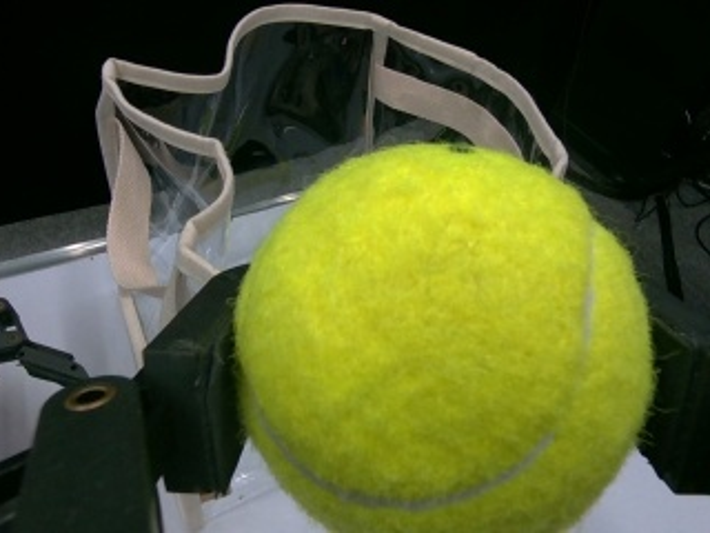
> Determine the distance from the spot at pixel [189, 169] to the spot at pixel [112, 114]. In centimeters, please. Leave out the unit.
5.9
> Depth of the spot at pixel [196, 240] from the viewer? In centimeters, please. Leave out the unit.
18.4
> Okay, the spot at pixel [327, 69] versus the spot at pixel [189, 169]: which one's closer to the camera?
spot at pixel [189, 169]
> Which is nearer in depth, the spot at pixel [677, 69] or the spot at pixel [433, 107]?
spot at pixel [433, 107]
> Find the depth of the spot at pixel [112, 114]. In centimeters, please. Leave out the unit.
28.7
